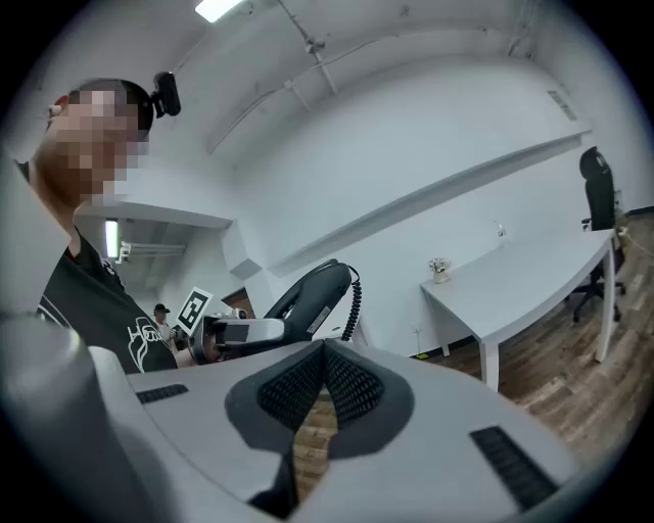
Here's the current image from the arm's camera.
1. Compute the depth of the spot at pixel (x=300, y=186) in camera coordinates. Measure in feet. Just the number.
4.6
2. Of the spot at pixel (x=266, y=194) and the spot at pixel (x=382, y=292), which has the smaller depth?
spot at pixel (x=382, y=292)
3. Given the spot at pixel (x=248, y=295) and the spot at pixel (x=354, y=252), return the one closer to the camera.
spot at pixel (x=354, y=252)
